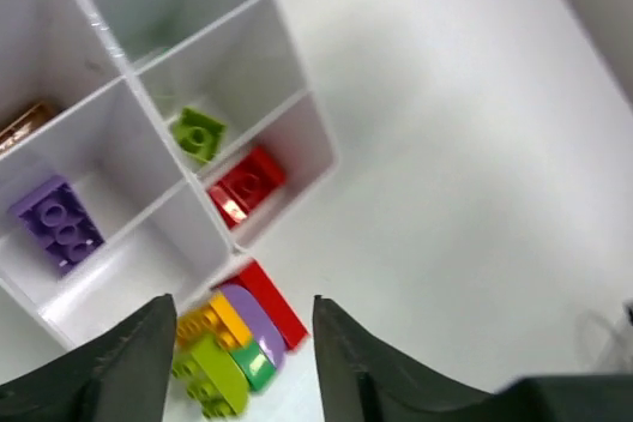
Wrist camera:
the white tray at <137, 14> forward distance from tips along the gripper's pointing direction: 0.201 meters
the lime green brick at <217, 384> forward separation from the gripper tips along the gripper's pointing direction: 0.030 meters
end effector to the purple lego at <52, 212> axial: 0.095 meters
hand lateral shift for the lime green brick at <217, 384>: 0.019 meters to the left
the white tray at <137, 14> horizontal offset from tool tip: 0.066 meters to the left
fingertip-to-purple lego at <52, 212> lateral offset: 0.106 meters to the left
